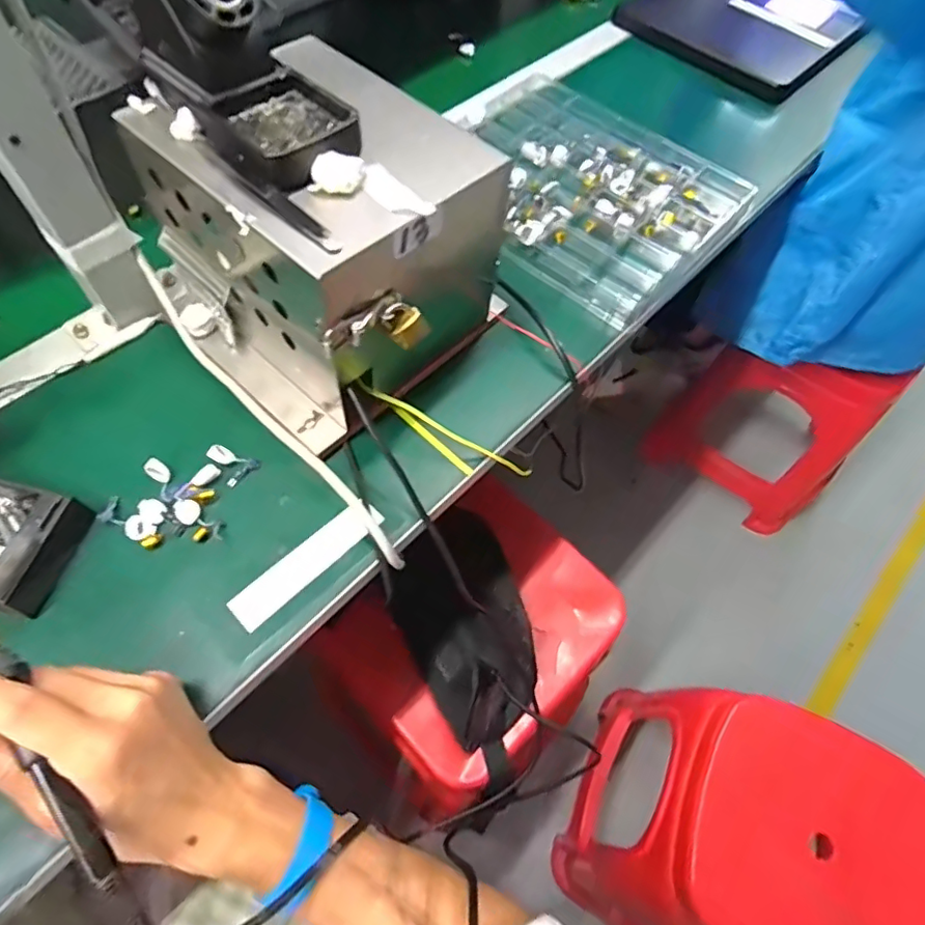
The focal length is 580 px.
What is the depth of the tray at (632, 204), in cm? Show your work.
Endpoints: (480, 120), (691, 265)
Physical span ≈ 26.6 cm
Span in the image = √((691 − 480)² + (265 − 120)²) = 256 px
Depth = focal length × physical span / span in the image = 580 × 26.6 / 256 = 60.3 cm
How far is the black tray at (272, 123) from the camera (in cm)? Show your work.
Endpoints: (234, 167), (344, 102)
Physical span ≈ 7.8 cm
Span in the image = √((344 − 234)² + (167 − 102)²) = 128 px
Depth = focal length × physical span / span in the image = 580 × 7.8 / 128 = 35.3 cm
